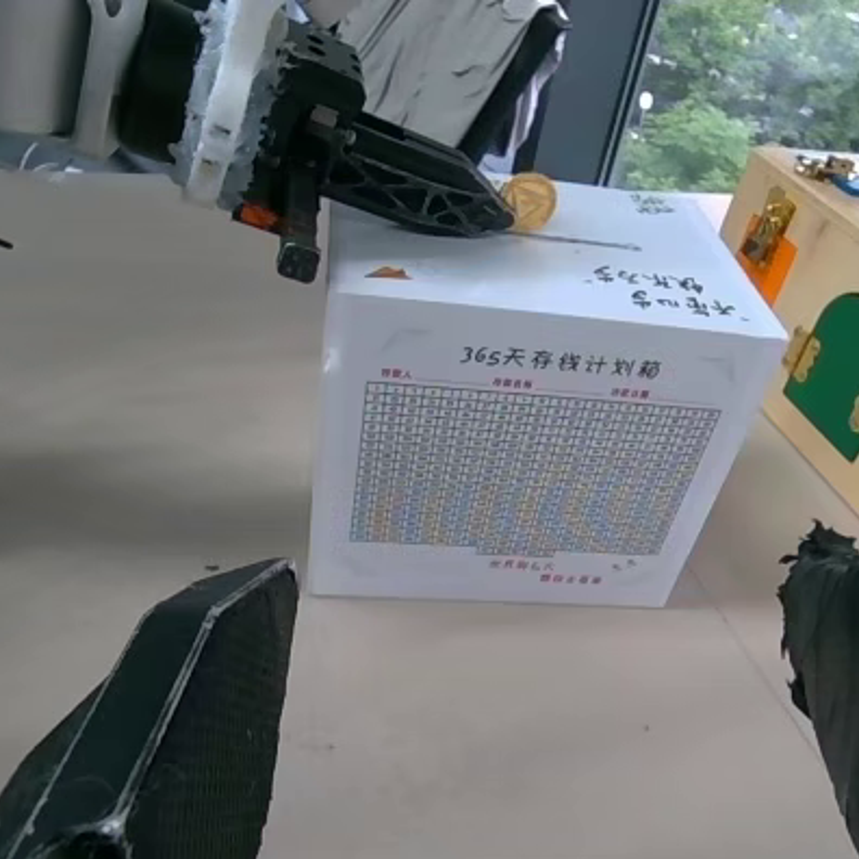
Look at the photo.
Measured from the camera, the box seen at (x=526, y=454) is 32 centimeters away.
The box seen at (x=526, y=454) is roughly 16 centimeters across.
